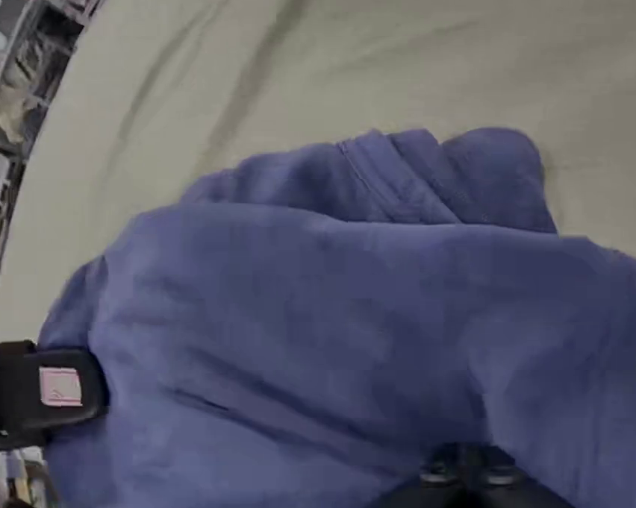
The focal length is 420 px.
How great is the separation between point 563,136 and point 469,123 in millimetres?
36

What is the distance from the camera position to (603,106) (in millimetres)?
109

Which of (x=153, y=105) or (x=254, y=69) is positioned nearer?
(x=254, y=69)

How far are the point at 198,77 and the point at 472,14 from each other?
22.2cm

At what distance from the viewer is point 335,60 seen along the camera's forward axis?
20.3 centimetres

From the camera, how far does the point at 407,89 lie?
0.545 feet

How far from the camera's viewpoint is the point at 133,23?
0.58 meters

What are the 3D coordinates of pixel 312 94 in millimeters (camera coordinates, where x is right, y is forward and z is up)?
(-6, 206, 79)

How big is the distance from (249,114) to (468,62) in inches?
5.20

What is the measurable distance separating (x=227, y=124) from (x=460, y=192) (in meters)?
0.17

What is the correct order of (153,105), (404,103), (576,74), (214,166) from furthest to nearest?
1. (153,105)
2. (214,166)
3. (404,103)
4. (576,74)

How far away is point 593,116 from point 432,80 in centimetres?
6.8

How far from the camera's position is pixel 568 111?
0.12m

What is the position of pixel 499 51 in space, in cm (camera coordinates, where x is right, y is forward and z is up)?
(6.4, 14.2, 8.0)

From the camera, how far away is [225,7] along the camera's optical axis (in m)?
0.33

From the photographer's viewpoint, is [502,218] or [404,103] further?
[404,103]

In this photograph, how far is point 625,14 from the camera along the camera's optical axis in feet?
0.36

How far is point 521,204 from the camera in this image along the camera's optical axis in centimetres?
12.1

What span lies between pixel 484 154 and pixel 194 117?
0.729 feet

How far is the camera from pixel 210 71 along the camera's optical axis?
298 millimetres

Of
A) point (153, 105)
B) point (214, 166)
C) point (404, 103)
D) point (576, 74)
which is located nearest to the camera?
point (576, 74)

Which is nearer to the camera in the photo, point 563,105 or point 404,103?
point 563,105

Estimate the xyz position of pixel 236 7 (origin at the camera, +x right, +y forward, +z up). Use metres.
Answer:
(-0.080, 0.313, 0.195)
